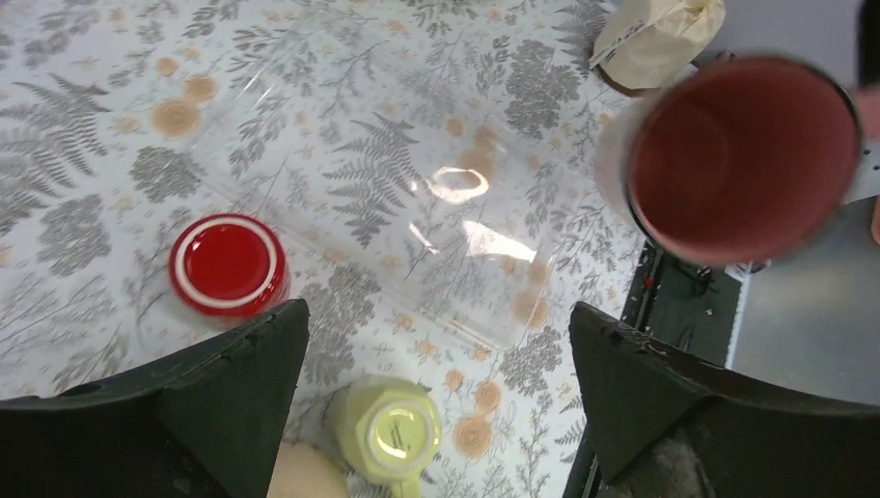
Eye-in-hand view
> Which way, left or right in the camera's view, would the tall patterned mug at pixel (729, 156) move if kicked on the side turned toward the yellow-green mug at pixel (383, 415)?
right
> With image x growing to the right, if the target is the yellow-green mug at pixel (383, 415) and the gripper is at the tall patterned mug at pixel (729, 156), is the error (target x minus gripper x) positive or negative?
negative
